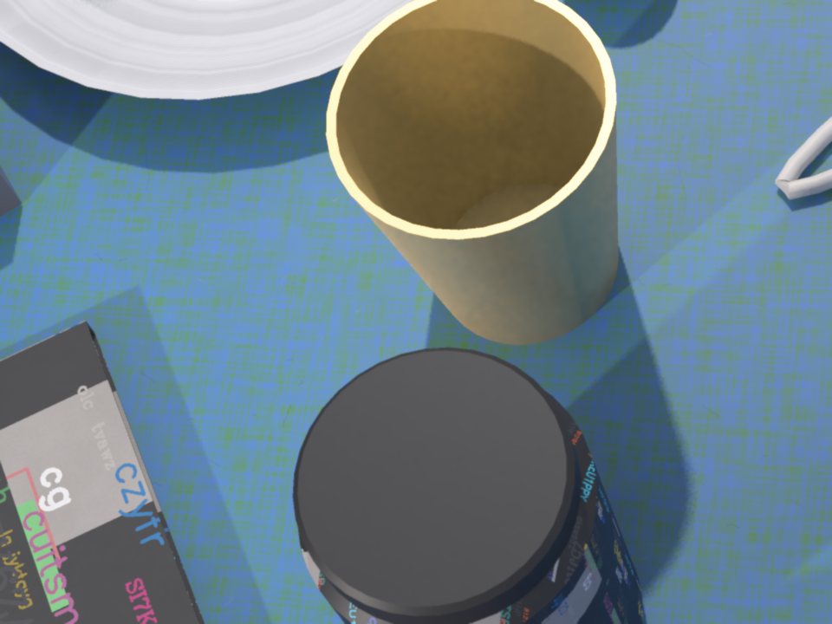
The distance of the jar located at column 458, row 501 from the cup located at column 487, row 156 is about 199 millimeters.
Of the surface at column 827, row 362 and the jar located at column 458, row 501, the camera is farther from the surface at column 827, row 362.
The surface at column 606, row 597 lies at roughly 685 millimeters from the camera.
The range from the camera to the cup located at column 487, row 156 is 809 millimeters.
